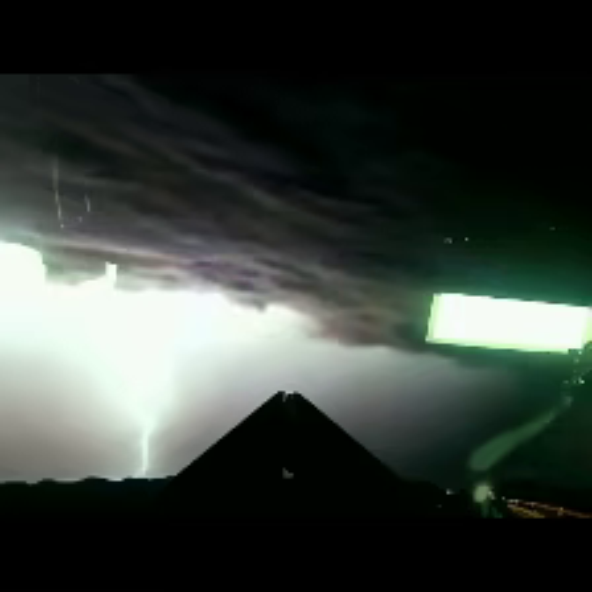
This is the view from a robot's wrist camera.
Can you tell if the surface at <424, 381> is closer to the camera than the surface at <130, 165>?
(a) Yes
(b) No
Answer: (b) No
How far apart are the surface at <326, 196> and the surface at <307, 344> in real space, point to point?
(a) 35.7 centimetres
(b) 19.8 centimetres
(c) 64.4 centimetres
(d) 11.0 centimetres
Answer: (d) 11.0 centimetres
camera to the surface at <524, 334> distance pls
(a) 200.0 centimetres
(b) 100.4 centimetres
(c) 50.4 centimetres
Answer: (c) 50.4 centimetres
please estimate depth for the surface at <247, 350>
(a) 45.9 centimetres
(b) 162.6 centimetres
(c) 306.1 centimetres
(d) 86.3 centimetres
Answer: (a) 45.9 centimetres
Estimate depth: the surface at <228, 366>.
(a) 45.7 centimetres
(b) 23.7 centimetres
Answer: (a) 45.7 centimetres
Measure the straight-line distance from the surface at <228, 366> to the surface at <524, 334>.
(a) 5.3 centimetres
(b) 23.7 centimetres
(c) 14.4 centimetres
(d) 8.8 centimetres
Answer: (b) 23.7 centimetres
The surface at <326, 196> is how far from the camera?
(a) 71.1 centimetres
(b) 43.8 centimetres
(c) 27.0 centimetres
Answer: (b) 43.8 centimetres
